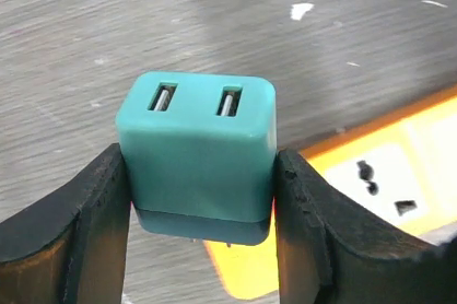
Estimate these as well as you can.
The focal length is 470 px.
to bring the teal USB plug to the power strip, closer to camera or farther from camera?
A. farther B. closer
A. farther
Which way along the image's horizontal axis does the teal USB plug need to go to meet the power strip? Pick left or right.
A. left B. right
B. right
Based on the image, is the teal USB plug less than 2 cm across?
A. No B. Yes
A. No
